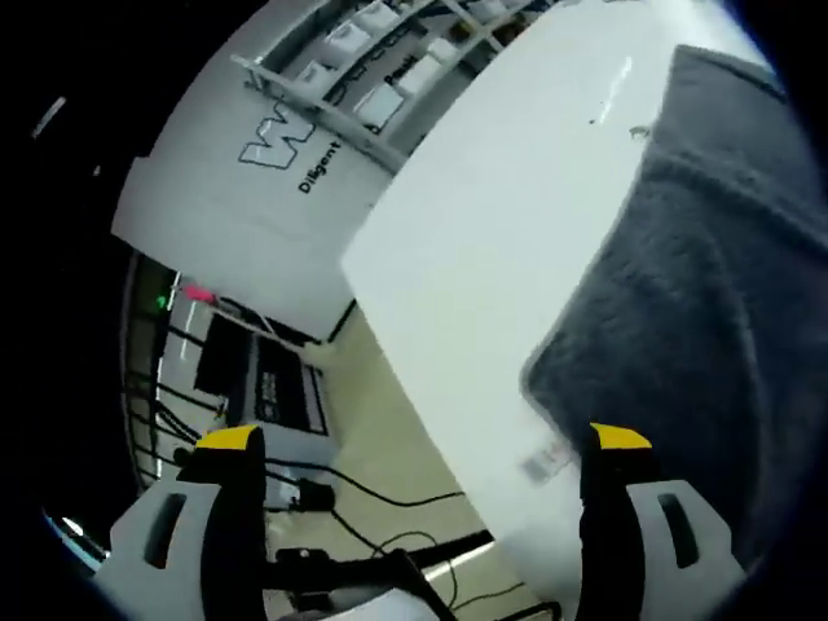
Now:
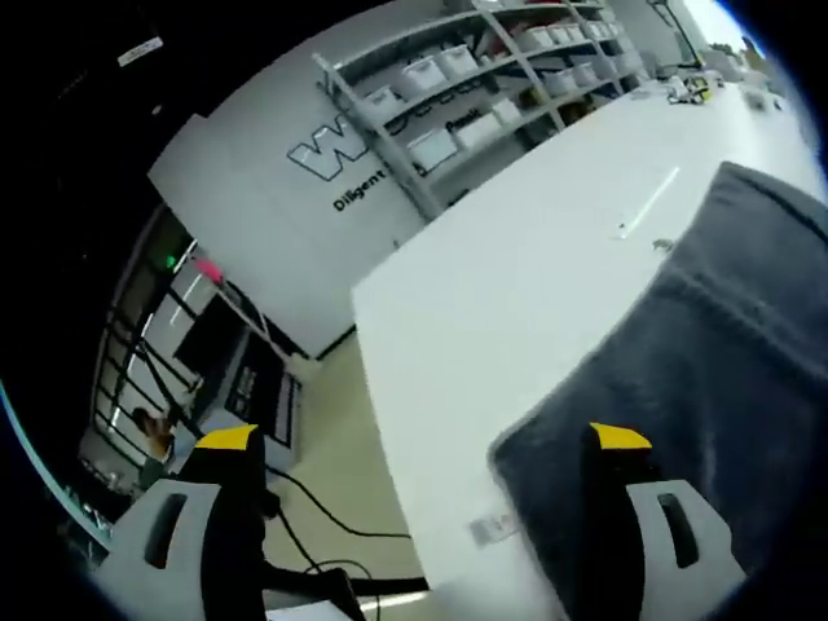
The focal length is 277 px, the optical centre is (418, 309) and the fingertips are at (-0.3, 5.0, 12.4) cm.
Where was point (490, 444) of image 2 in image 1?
[521, 372]
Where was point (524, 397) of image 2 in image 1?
[543, 316]
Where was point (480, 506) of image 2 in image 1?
[527, 442]
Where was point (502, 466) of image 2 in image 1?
[539, 393]
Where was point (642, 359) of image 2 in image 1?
[652, 248]
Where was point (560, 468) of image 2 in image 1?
[600, 381]
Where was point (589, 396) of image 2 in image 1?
[609, 297]
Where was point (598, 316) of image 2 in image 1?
[596, 215]
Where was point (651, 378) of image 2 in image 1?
[666, 267]
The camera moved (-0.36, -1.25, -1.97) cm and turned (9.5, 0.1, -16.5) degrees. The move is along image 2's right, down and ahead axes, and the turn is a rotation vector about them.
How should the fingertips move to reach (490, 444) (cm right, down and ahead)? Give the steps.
In image 1: (521, 372)
Lens distortion: too large to triangulate
Depth by eye ≈ 24.7 cm
Right of the camera ≈ 7.2 cm
Down from the camera ≈ 13.5 cm
Offset = (right, down, depth) - fingertips = (7.2, 13.5, 24.7) - (-0.3, 5.0, 12.4) = (7.5, 8.5, 12.3) cm
Between the fingers? no
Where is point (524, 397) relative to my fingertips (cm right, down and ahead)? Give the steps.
In image 1: (543, 316)
Lens distortion: small
With the camera's turn undone = (543, 316) rotated by (-9.5, -0.1, 16.5) degrees = (532, 398)
Disparity in x = 532 - 524 = 8 px, too small to triangulate
Depth by eye ≈ 27.0 cm
Right of the camera ≈ 11.3 cm
Down from the camera ≈ 9.5 cm
Offset = (right, down, depth) - fingertips = (11.3, 9.5, 27.0) - (-0.3, 5.0, 12.4) = (11.6, 4.5, 14.6) cm
Between the fingers? no
